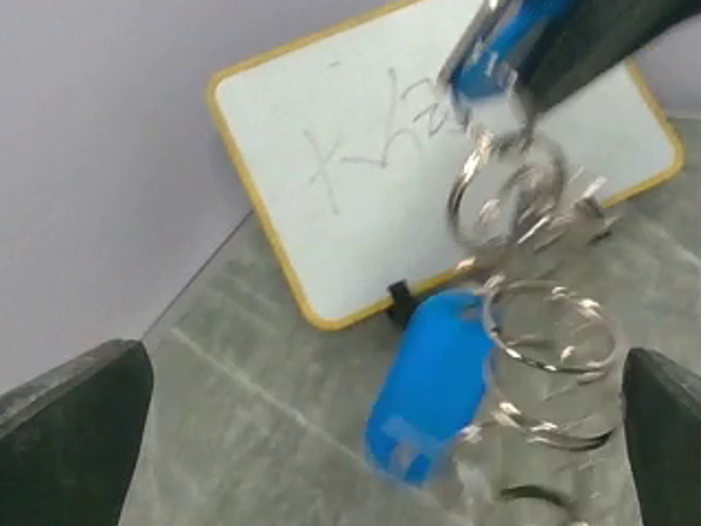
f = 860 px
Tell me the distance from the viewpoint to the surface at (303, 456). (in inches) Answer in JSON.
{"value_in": 21.3}
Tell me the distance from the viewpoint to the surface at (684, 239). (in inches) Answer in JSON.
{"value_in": 23.2}
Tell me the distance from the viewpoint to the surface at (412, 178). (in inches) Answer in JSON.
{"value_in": 24.0}
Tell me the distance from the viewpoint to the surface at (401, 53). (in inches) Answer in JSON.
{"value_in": 25.2}
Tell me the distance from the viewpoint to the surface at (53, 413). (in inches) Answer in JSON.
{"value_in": 4.4}
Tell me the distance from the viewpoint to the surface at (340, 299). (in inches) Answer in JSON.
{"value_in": 23.1}
